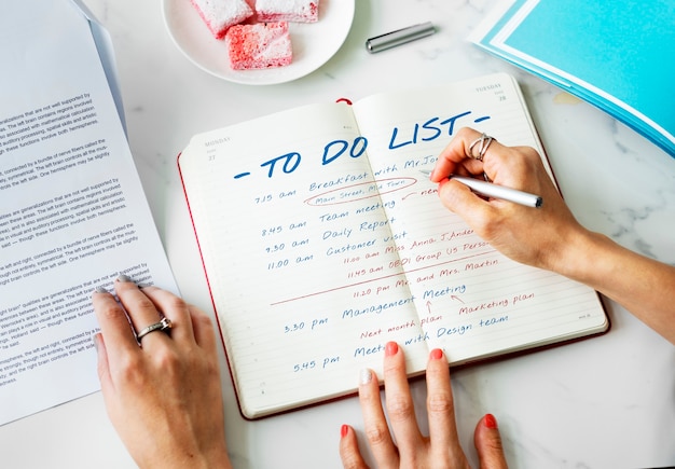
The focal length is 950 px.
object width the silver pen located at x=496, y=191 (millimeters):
10
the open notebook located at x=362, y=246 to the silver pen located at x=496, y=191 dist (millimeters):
119
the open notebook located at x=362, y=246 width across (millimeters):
331
